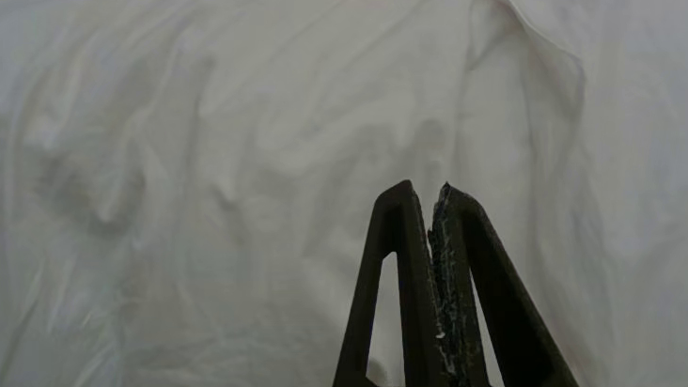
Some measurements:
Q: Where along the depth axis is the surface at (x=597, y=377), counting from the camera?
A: Around 34.4 centimeters
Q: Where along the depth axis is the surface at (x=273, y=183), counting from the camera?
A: Around 39.8 centimeters
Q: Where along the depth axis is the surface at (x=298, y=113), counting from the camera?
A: Around 41.2 centimeters
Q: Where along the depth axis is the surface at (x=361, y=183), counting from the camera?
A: Around 40.3 centimeters
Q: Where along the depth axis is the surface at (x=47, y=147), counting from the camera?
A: Around 46.8 centimeters
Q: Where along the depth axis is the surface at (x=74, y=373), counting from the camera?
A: Around 49.2 centimeters
